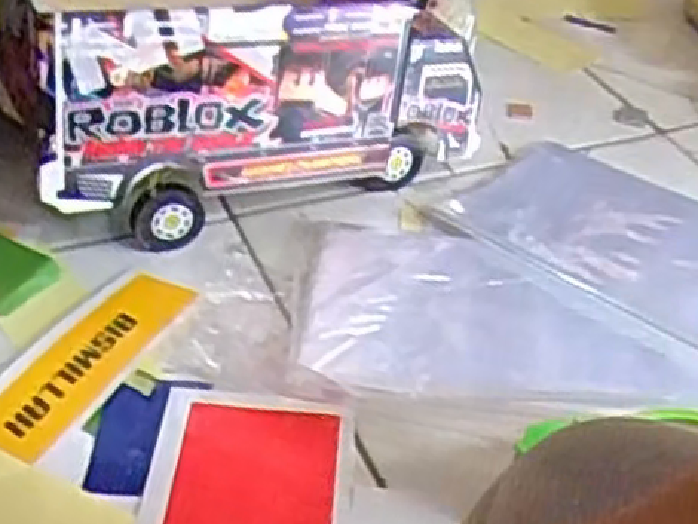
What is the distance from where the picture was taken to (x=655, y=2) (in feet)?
3.978

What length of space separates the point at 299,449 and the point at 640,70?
599mm

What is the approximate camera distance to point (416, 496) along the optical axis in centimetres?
59.8

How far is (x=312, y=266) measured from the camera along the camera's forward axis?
72.2cm

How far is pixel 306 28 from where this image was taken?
2.223 feet

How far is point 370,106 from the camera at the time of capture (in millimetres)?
741

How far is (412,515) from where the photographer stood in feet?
1.908

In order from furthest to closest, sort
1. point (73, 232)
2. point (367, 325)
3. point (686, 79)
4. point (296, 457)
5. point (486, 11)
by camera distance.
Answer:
point (486, 11) > point (686, 79) > point (73, 232) > point (367, 325) > point (296, 457)

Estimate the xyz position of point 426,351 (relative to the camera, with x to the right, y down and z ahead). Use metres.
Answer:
(0.050, 0.057, 0.675)

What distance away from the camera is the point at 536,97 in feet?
3.101

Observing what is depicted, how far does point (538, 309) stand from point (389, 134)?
17.1 centimetres

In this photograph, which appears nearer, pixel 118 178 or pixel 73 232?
pixel 118 178

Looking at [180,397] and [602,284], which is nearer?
[180,397]

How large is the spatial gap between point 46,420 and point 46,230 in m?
0.179

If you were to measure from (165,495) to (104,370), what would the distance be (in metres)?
0.086

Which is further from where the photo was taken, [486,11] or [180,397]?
[486,11]

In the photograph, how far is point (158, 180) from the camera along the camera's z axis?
0.715 m

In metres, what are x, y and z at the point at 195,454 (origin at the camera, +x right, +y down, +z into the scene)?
(-0.090, 0.114, 0.628)

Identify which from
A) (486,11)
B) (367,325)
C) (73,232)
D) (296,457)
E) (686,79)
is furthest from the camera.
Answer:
(486,11)

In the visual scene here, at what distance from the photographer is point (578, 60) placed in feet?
3.331

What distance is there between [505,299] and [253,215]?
0.643 feet

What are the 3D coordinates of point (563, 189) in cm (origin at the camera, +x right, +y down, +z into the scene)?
(17.1, -5.8, 83.2)

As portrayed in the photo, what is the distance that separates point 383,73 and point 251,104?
3.90 inches
